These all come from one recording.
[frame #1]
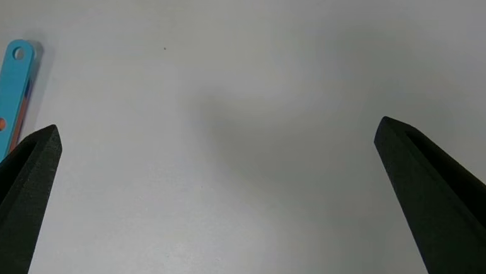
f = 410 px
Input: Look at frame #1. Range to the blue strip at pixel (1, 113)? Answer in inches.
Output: 10.2
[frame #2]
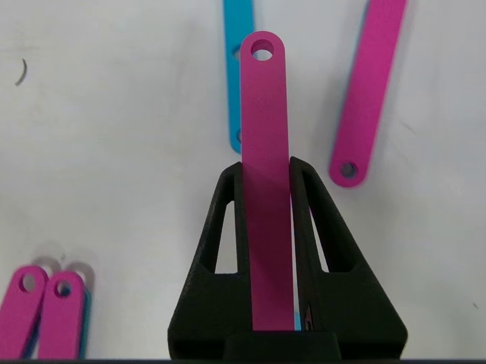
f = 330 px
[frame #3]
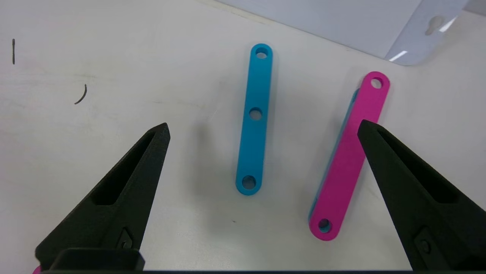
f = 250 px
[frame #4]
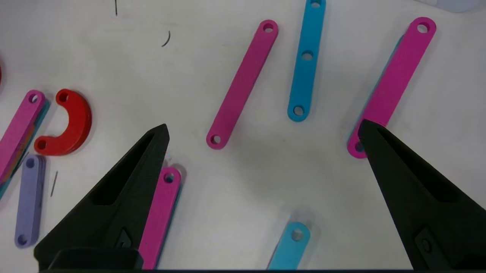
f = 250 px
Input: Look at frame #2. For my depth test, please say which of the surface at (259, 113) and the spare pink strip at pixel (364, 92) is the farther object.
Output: spare pink strip at pixel (364, 92)
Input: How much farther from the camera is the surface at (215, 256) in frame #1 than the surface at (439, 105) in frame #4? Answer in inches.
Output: 2.1
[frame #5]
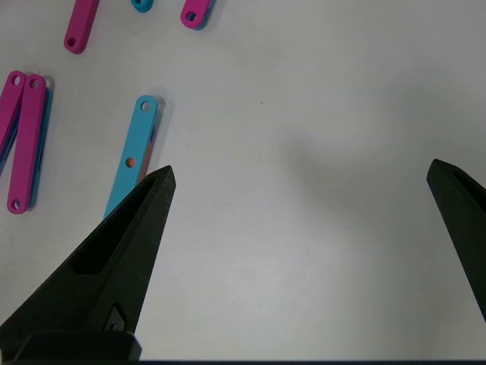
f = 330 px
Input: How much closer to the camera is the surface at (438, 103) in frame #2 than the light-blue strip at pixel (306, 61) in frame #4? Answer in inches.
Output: 1.1
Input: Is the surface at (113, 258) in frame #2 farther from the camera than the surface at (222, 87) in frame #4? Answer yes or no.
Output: No.
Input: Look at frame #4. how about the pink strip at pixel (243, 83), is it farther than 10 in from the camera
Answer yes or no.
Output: No.
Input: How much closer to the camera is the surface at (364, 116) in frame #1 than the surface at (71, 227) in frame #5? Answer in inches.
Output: 1.9
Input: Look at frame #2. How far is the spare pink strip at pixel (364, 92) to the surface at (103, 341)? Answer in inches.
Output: 7.6
